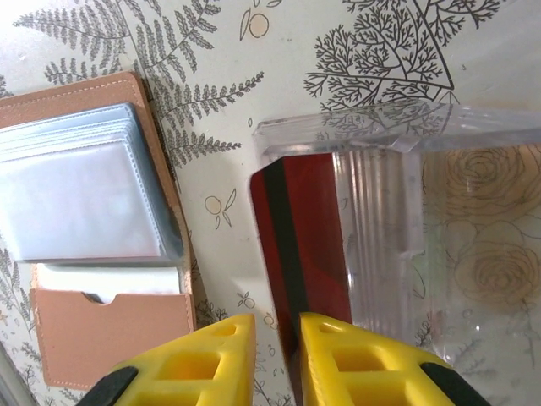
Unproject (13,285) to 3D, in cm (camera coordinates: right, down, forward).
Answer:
(-16.7, 5.3, 20.9)

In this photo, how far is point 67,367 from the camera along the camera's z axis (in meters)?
0.184

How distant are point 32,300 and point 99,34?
0.149 meters

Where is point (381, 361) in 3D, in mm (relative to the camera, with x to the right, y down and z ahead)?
(22, 33, 68)

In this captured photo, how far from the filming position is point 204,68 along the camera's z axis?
125mm

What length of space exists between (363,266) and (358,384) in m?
0.077

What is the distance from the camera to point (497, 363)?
0.446 feet

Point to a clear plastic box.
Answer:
(406, 245)

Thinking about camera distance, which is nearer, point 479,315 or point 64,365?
point 479,315

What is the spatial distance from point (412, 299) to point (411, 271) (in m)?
0.014

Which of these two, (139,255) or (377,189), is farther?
(139,255)

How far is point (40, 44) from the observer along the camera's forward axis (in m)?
0.140

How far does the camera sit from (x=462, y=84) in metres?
0.104

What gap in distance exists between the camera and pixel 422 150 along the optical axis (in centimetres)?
11.1

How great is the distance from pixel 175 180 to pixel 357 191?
79 mm

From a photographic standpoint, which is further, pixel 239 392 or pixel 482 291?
pixel 482 291

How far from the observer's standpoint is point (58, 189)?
149mm

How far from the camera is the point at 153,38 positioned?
0.413 feet
